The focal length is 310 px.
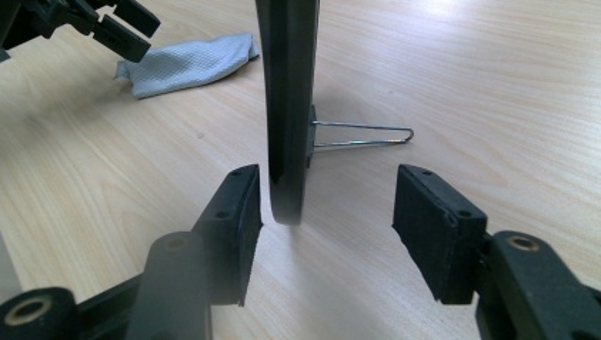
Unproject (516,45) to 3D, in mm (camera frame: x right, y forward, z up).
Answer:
(190, 271, 110)

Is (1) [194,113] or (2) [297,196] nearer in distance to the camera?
(2) [297,196]

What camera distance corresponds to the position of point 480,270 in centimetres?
7.1

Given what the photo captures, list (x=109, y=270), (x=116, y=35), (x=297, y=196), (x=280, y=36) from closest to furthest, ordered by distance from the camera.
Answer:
(x=280, y=36) < (x=297, y=196) < (x=109, y=270) < (x=116, y=35)

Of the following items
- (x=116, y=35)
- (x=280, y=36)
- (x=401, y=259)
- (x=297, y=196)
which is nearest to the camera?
(x=280, y=36)

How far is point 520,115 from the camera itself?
0.22 metres

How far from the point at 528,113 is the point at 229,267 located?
9.48 inches

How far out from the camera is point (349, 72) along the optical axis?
0.927 feet

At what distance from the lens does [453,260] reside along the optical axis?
2.88 inches

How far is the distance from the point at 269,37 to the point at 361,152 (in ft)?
0.48

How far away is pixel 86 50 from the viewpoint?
40.0cm

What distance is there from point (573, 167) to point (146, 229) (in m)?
0.27

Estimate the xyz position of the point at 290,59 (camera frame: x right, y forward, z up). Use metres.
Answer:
(-0.003, 0.089, 0.032)

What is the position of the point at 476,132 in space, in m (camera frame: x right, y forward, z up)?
(0.123, 0.216, 0.027)

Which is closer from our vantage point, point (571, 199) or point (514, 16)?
point (571, 199)

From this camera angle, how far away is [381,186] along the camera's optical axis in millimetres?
200

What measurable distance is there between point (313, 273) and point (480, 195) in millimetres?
110

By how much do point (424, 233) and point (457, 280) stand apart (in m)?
0.01

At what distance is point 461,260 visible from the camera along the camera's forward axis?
7.3 centimetres

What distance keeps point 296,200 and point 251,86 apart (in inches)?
7.53

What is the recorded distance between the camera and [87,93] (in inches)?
13.03

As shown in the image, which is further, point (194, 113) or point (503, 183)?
point (194, 113)

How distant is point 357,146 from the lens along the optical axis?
0.23m
